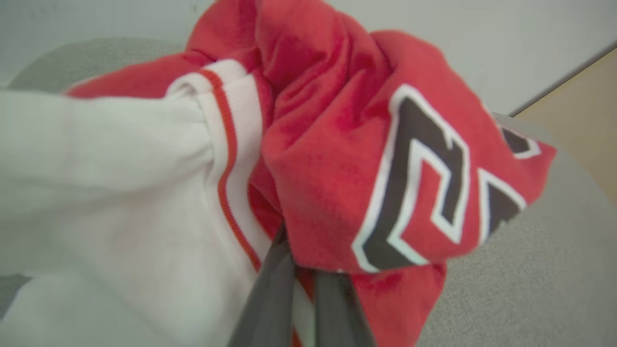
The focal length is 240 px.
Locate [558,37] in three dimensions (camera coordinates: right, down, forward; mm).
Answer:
(542, -337, 469)

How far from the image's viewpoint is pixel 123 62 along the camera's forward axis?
0.156 metres

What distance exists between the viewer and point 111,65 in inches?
6.05

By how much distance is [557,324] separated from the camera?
144 mm

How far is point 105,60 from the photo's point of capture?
15.6cm

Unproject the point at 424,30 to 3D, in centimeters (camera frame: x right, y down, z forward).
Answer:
(21.0, -29.4, 41.5)

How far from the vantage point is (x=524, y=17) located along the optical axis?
1.394 ft

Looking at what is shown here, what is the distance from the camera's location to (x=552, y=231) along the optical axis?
0.617 ft

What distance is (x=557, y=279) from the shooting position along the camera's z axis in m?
0.161

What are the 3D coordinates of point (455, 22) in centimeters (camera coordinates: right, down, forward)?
(26.8, -31.1, 41.4)

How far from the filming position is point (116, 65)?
0.507 feet

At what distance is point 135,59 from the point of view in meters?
0.160
